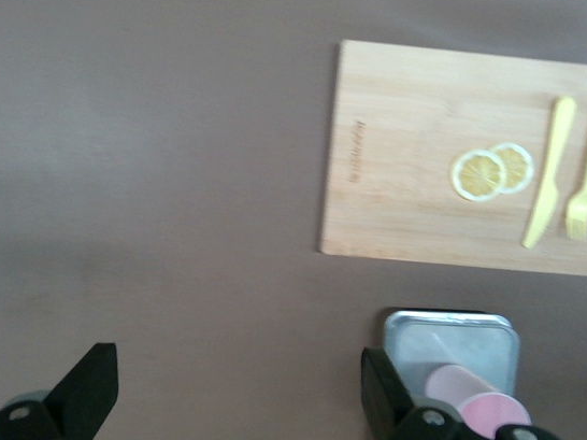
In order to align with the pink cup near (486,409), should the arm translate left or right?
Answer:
right
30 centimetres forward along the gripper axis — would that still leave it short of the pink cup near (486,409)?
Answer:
no
